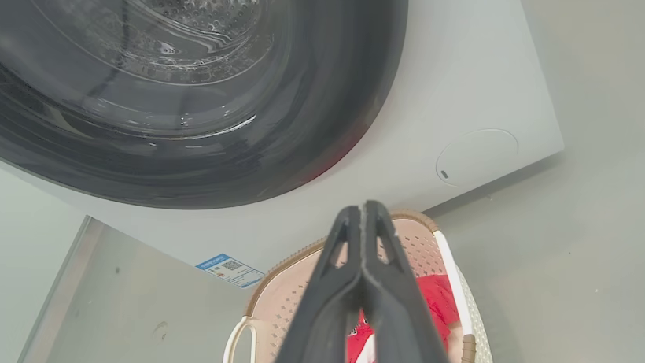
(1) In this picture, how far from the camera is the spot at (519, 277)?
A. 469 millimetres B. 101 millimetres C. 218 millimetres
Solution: A
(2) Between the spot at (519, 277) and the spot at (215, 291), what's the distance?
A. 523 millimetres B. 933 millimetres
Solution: A
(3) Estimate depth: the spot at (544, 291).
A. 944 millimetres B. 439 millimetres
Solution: B
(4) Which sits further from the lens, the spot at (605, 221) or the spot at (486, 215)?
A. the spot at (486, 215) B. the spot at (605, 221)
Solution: A
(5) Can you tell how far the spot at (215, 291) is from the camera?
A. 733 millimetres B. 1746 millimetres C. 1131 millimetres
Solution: A
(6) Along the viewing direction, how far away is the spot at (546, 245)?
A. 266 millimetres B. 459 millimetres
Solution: B
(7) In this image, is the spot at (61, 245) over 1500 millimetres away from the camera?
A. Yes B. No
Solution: B
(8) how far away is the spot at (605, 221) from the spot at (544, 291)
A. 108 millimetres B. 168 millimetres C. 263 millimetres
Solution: A
